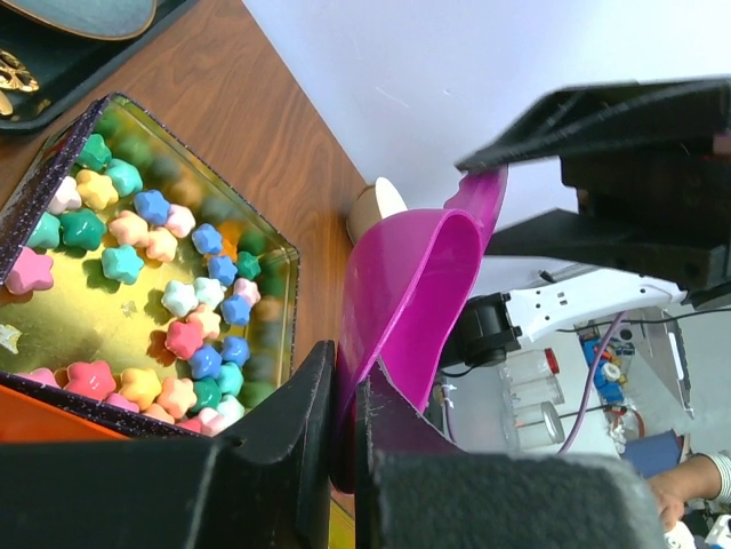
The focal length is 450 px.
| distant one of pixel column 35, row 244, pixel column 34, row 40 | pixel column 34, row 40 |
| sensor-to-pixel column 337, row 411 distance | 11.0 centimetres |
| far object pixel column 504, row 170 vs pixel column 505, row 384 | pixel column 505, row 384 |
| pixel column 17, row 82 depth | 24.7 centimetres |
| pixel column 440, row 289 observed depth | 16.8 centimetres |
